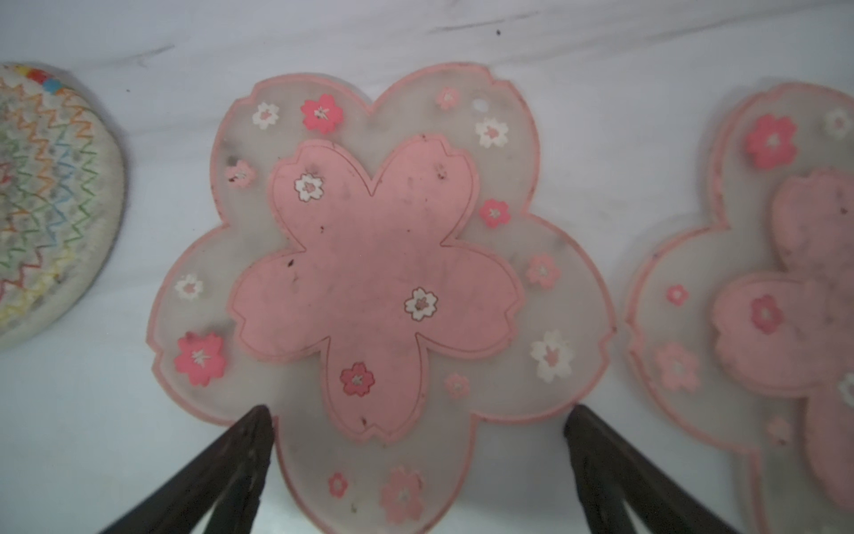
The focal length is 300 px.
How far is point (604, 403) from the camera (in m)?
0.097
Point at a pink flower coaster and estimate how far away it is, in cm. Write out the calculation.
Location: (384, 277)
Edges: (209, 421), (537, 138)
Size in the image = √((537 - 209)² + (421 - 138)²) = 433 px
Actual size ≈ 14.8 cm
Depth = focal length · actual size / size in the image = 300 · 14.8 / 433 = 10.3 cm
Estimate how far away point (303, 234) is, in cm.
10.8
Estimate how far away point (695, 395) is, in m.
0.095
